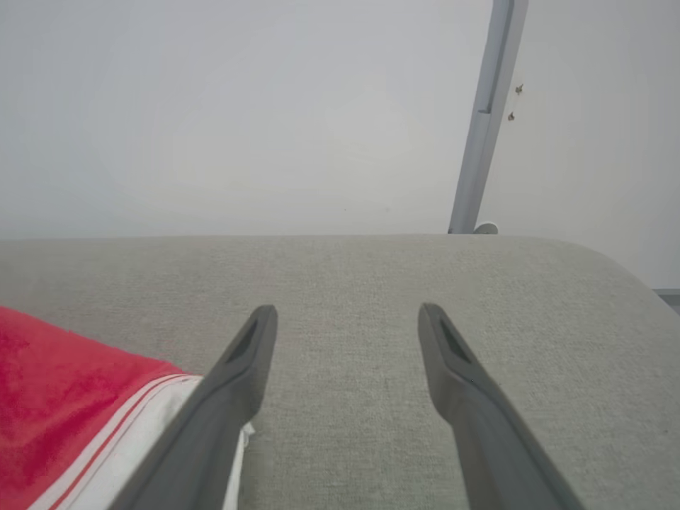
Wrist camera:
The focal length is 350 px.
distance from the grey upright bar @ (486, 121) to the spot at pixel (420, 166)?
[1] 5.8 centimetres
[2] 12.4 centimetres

[2]

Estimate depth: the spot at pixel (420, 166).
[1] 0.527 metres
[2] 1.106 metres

[1]

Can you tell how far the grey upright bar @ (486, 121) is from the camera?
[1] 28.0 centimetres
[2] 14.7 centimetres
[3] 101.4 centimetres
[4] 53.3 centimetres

[4]

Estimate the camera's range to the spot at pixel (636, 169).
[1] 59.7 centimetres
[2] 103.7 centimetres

[1]

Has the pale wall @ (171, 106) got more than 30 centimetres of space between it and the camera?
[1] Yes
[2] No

[1]

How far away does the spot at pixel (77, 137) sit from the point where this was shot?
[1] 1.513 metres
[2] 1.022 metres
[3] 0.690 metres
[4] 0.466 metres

[4]

